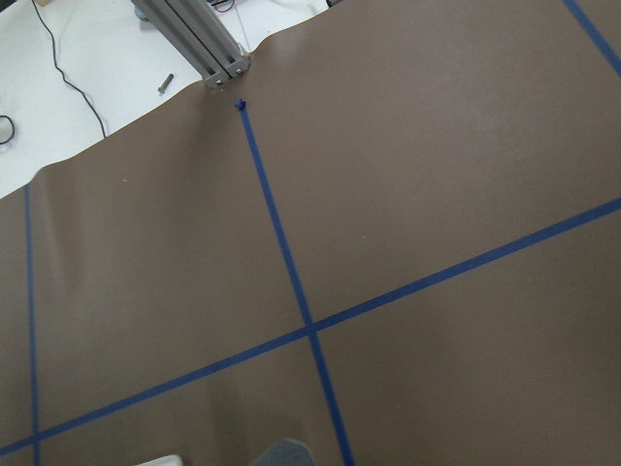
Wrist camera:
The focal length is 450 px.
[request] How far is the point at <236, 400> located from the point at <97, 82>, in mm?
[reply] 747
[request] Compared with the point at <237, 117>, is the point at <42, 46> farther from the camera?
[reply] Yes
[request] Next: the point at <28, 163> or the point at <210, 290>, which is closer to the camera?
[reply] point at <210, 290>
